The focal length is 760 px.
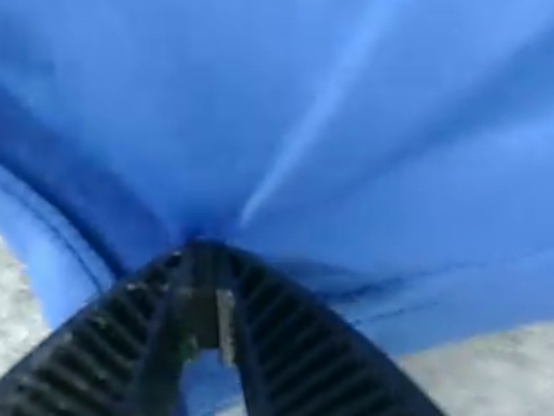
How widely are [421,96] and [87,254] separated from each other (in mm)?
64

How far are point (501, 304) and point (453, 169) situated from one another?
2.5 centimetres

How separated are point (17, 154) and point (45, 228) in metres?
0.014

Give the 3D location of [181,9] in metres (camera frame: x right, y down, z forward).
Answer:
(-0.015, -0.030, 0.113)

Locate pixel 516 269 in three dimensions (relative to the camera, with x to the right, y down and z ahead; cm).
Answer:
(3.9, 1.0, 12.5)

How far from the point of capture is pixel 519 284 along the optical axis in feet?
0.414

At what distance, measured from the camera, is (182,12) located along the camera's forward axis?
0.114 meters

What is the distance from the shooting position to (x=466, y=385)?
14.2 cm

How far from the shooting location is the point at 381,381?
0.100 m

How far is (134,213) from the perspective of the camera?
5.31 inches

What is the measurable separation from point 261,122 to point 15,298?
0.199ft

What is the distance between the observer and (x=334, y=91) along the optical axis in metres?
0.116

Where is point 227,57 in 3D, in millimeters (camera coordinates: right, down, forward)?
(-8, -23, 116)

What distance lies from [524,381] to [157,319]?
0.070m

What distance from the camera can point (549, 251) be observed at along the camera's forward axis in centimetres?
12.4

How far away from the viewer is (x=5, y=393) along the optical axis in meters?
0.095

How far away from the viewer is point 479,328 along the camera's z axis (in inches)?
5.16
